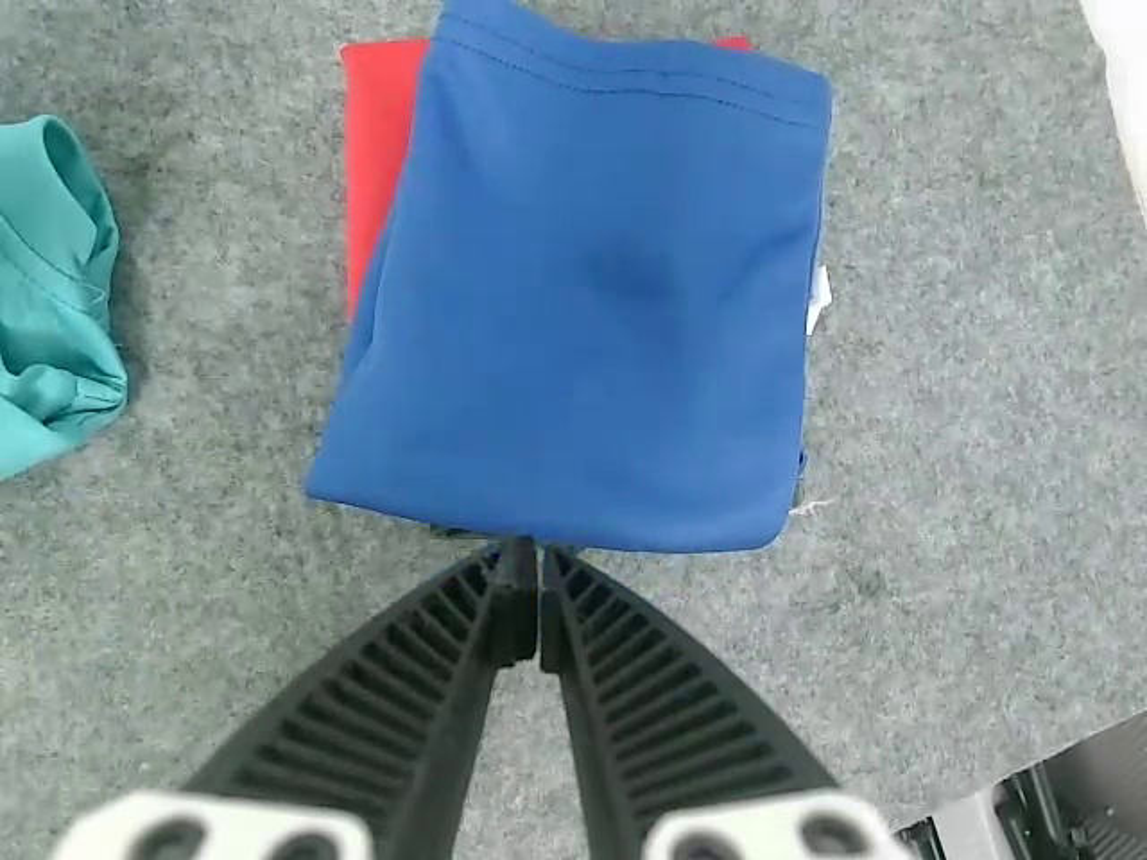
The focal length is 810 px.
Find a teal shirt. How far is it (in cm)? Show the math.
Pixel: (45, 305)
Endpoints: (64, 126), (64, 454)
Span in the image = 454 - 126 = 328 px
Actual span ≈ 10.2 cm
Distance from the camera = focal length × actual span / span in the image = 810 × 10.2 / 328 = 25.2 cm
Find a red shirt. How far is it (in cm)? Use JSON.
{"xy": [373, 162], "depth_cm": 27.8}
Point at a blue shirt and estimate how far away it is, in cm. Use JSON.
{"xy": [592, 289], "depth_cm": 25.4}
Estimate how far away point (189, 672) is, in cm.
27.8
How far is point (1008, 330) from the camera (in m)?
0.37
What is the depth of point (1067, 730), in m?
0.37
